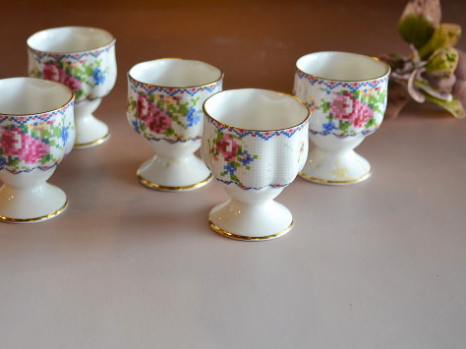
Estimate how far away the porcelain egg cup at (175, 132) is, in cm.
49.6
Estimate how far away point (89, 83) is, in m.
0.522
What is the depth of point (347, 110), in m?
0.477
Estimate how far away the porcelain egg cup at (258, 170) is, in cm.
44.7
